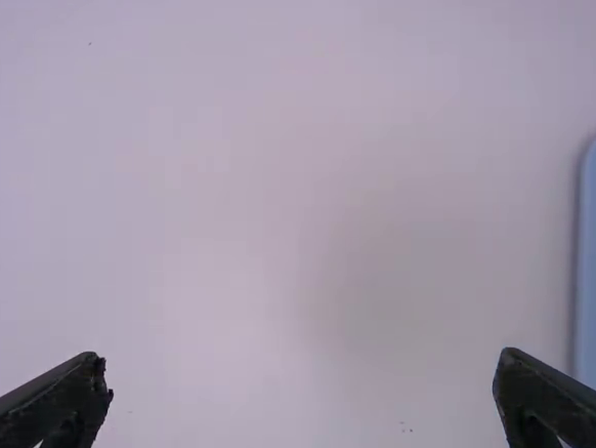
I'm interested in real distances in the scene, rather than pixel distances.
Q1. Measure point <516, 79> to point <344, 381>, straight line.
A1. ~9.1 inches

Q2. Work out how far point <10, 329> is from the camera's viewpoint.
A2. ~11.6 inches

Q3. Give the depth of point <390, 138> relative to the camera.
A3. ~10.8 inches

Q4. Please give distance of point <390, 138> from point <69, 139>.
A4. ~9.4 inches

